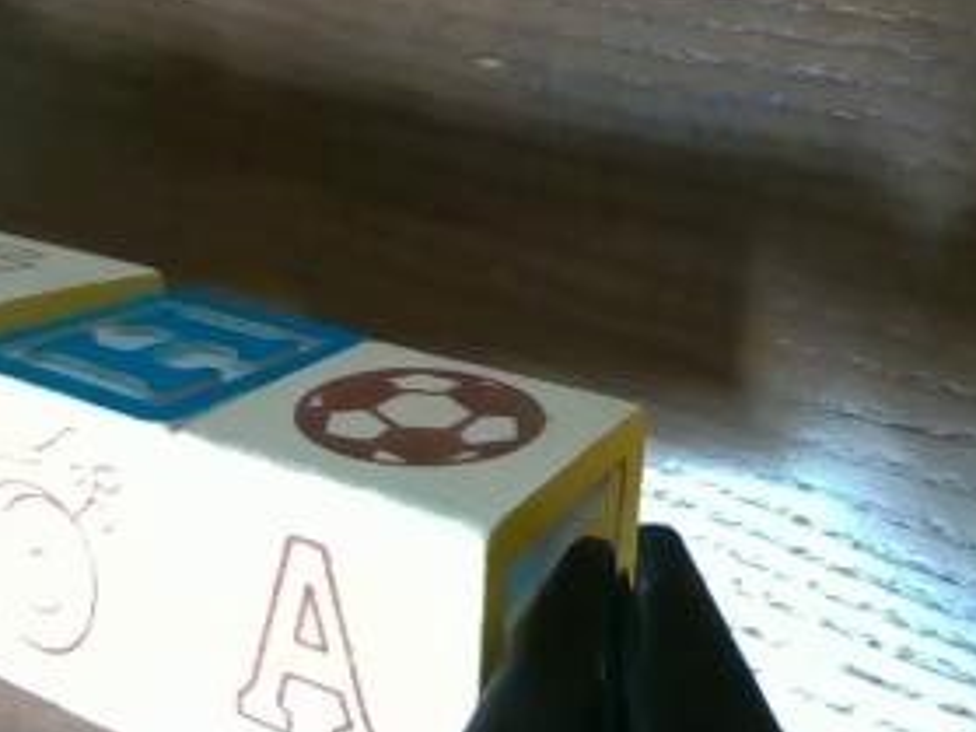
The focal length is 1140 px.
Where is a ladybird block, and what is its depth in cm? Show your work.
Pixel: (78, 390)
Edges: (3, 674), (180, 293)
Span in the image = sqrt((180 - 3)**2 + (674 - 293)**2) = 420 px
Real span ~ 4.0 cm
Distance = focal length * real span / span in the image = 1140 * 4.0 / 420 = 10.9 cm
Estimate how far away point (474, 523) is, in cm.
8.5
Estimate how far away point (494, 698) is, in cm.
6.7
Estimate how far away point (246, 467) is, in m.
0.091
